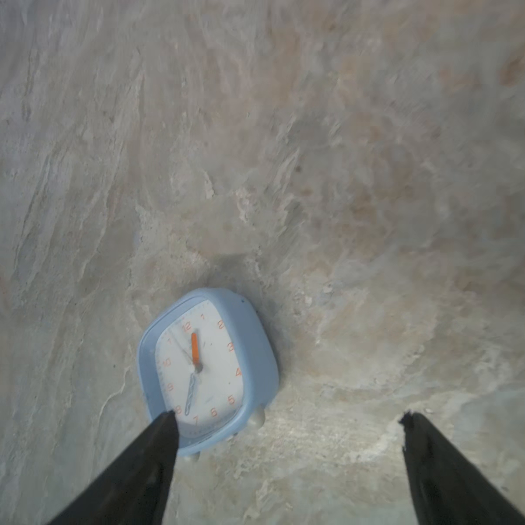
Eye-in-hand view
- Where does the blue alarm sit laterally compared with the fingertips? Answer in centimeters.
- left 6.5 cm
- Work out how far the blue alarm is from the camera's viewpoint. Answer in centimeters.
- 20.6 cm
